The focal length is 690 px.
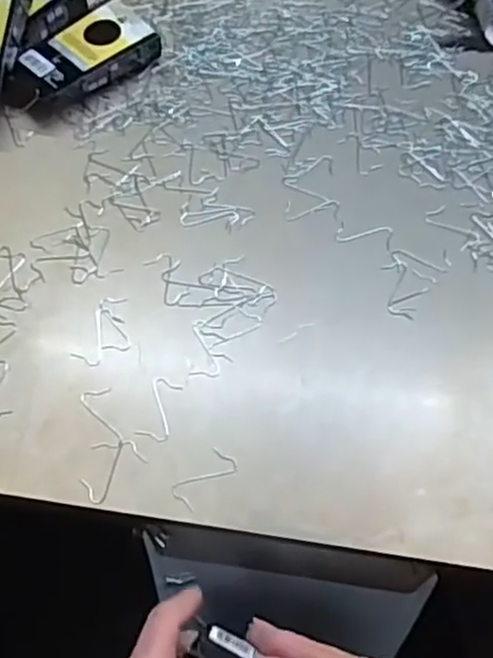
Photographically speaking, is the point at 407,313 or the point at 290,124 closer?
the point at 407,313

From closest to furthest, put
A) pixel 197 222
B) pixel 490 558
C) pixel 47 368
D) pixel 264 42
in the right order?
pixel 490 558 < pixel 47 368 < pixel 197 222 < pixel 264 42

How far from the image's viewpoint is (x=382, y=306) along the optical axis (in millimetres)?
407

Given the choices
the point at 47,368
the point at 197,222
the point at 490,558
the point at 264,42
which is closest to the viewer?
the point at 490,558

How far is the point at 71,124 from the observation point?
46.6cm

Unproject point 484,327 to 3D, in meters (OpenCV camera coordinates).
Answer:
(0.138, -0.001, 0.403)

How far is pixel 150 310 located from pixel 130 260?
3.7 cm

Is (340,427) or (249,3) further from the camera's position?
(249,3)

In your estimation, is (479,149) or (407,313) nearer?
(407,313)

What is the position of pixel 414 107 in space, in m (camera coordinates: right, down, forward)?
(0.117, -0.155, 0.483)

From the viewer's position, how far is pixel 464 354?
39.5cm

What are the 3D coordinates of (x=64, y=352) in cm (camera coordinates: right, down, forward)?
(-10.3, 1.3, 38.6)

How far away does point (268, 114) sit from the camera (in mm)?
477

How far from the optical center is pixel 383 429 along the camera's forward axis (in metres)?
0.371

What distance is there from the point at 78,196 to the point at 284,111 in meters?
0.156

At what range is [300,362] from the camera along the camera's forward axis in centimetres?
39.0

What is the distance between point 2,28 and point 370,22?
0.881 ft

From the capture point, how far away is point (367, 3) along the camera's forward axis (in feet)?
1.751

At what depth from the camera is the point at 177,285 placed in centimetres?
40.9

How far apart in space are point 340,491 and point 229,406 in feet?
0.241

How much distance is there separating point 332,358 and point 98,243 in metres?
0.159

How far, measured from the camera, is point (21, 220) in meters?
0.425

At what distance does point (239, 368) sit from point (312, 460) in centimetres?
6.5
